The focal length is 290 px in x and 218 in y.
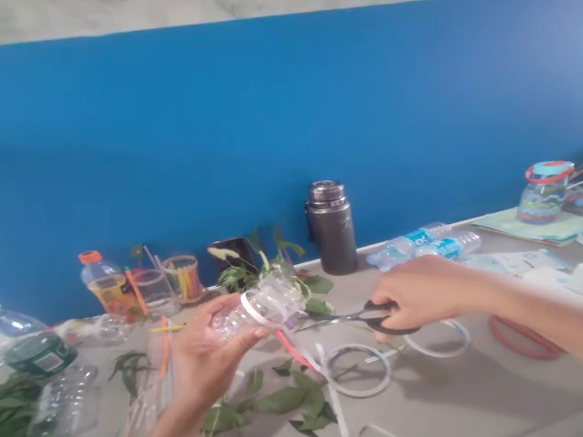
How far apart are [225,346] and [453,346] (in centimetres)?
33.2

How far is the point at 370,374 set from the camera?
1.189 ft

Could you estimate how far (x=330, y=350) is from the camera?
40.8 cm

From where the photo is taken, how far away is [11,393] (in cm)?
38.8

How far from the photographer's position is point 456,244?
59.3 centimetres

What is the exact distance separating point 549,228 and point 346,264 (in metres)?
0.496

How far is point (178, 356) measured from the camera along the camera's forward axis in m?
0.279

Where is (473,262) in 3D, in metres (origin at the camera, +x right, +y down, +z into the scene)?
(0.399, 0.130, 0.617)

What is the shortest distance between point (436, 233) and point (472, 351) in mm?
361

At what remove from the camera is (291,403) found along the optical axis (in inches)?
13.20

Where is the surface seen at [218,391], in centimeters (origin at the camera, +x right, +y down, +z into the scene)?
(-7.2, 22.7, 26.1)

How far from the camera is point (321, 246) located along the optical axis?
1.991 ft

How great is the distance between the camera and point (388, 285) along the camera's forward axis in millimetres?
287

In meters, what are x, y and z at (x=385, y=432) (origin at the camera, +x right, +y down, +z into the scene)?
(0.105, 0.320, 0.287)

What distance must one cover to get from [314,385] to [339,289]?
24.7 centimetres

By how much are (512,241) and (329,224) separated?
1.477 ft

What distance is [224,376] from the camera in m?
0.265

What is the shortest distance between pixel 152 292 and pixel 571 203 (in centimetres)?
107.0
